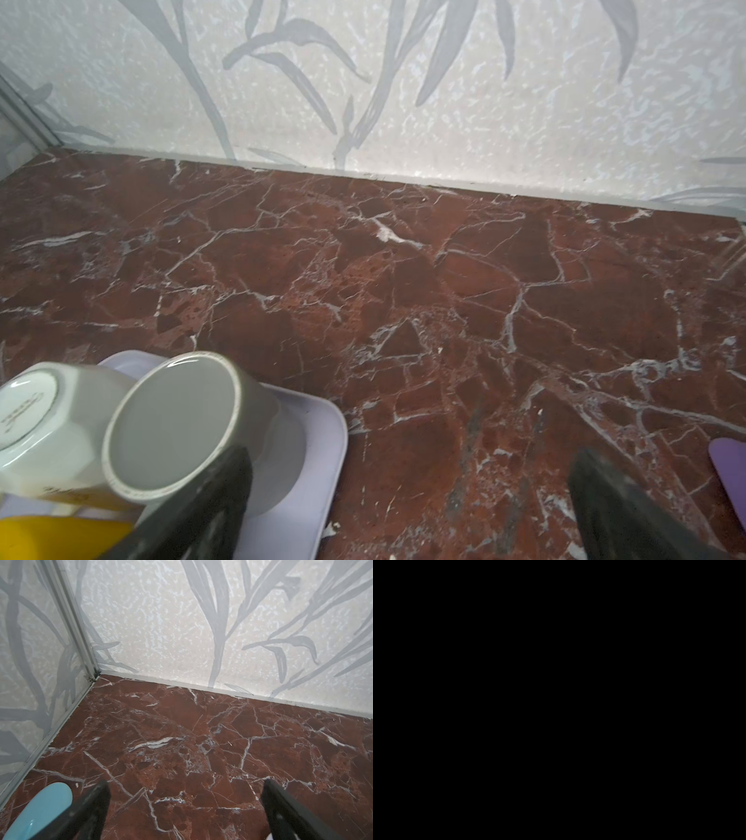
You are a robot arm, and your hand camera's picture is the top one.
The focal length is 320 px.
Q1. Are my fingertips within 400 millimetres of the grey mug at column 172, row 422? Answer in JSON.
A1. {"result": true}

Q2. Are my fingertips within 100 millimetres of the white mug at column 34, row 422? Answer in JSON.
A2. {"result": false}

